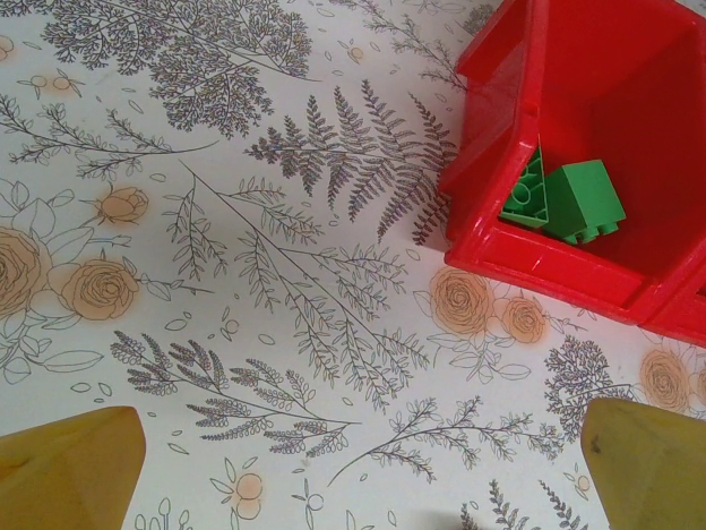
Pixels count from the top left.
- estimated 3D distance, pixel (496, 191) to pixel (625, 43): 17 centimeters
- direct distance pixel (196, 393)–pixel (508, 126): 18 centimeters
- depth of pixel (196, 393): 19 centimeters
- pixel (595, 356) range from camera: 26 centimeters
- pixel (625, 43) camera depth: 27 centimeters
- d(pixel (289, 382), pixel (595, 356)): 18 centimeters
